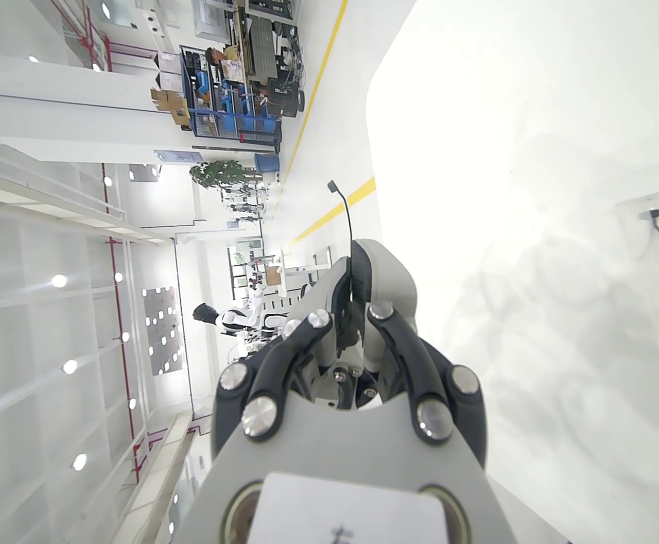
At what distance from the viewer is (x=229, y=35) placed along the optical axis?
306.1 centimetres

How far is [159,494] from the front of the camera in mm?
4375

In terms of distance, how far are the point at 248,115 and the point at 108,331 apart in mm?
5453

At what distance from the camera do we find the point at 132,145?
3.994 meters

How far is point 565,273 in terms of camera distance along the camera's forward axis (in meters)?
0.182

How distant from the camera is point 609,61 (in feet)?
0.486

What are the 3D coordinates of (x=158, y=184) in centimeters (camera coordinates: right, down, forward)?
(-472.9, -173.2, 569.8)

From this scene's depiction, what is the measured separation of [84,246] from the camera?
4.763m

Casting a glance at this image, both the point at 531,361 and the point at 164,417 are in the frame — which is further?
the point at 164,417

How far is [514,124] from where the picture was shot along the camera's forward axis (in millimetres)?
205

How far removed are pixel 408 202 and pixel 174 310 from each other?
7157 mm

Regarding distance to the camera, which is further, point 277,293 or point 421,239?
point 277,293

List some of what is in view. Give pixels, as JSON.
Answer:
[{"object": "thin black zip tie", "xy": [333, 186]}]

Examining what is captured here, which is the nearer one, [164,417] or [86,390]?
[86,390]

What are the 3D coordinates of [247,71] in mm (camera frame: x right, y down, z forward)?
(-1381, -2484, 3126)

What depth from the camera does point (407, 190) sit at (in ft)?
1.152

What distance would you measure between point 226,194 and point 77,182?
8.435ft

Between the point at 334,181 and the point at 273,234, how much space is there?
3981 millimetres
